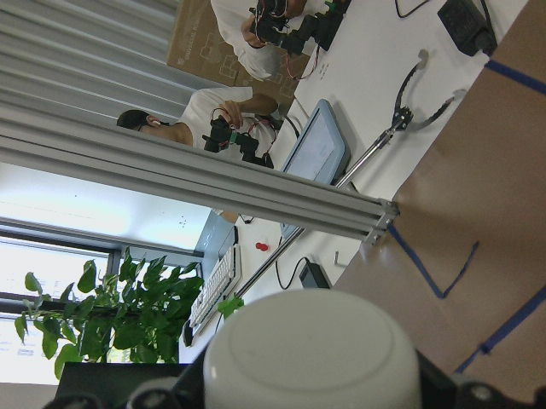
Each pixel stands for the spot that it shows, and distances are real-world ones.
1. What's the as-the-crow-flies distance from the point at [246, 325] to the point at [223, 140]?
110.0 centimetres
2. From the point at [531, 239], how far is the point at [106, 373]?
92.1 centimetres
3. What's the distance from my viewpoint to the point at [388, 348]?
10.6 centimetres
